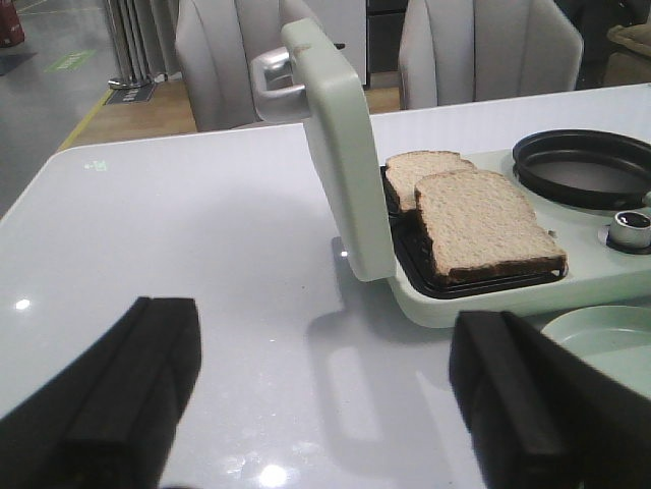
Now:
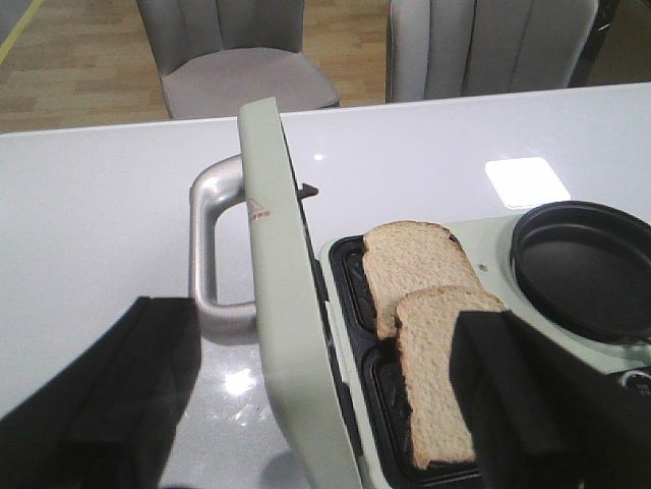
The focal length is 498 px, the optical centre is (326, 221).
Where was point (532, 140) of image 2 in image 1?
[530, 124]
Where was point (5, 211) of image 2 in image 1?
[84, 186]
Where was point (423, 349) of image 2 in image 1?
[440, 207]
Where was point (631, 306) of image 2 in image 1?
[621, 189]
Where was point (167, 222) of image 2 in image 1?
[218, 186]
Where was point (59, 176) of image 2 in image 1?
[128, 165]
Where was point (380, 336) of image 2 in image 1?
[404, 209]
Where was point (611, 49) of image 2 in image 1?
hidden
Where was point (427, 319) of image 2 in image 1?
[442, 189]
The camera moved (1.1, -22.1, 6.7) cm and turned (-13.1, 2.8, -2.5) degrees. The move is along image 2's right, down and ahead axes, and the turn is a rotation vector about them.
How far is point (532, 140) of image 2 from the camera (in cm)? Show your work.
Match in image 1: (530, 124)
Lens distortion: small
With the camera's turn undone = (530, 124) rotated by (13.1, -2.8, 2.5) degrees = (522, 11)
Disparity in y = 11 - 140 = -129 px
Pixels from centre = 11 - 221 = -210 px
Depth = (focal length × move down - pixels from centre × move ahead) / disparity = (498 × (-22.1) - (-210) × 6.7) / (-129) = (-11005.8 - (-1407)) / (-129) = -9598.8 / (-129) = 74.4 cm
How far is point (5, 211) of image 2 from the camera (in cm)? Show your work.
Match in image 1: (84, 186)
Lens distortion: small
With the camera's turn undone = (84, 186) rotated by (13.1, -2.8, 2.5) degrees = (45, 53)
Disparity in y = 53 - 211 = -158 px
Pixels from centre = 53 - 221 = -168 px
Depth = (focal length × move down - pixels from centre × move ahead) / disparity = (498 × (-22.1) - (-168) × 6.7) / (-158) = (-11005.8 - (-1125.6)) / (-158) = -9880.2 / (-158) = 62.5 cm
